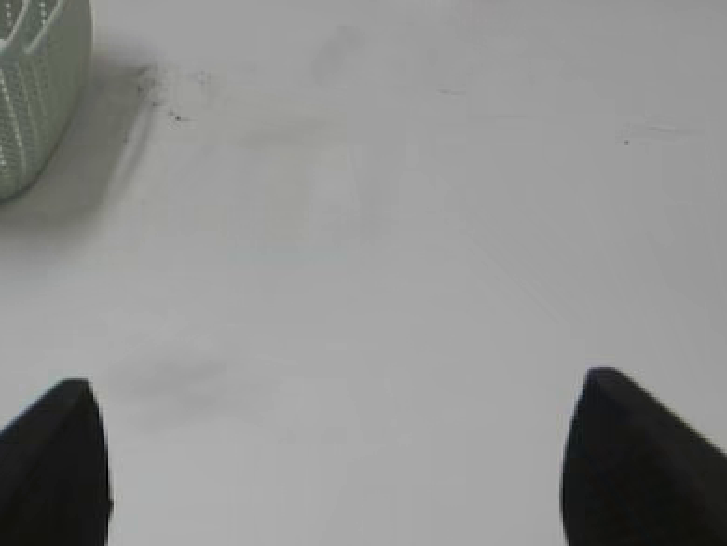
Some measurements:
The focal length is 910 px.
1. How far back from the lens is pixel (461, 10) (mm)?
Looks like 511mm.
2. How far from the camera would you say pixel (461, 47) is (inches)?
Approximately 19.4in.
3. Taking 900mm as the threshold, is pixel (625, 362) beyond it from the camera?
No.
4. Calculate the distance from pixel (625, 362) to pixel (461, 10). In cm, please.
Looks like 23.4cm.
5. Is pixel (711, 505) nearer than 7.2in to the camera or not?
Yes.
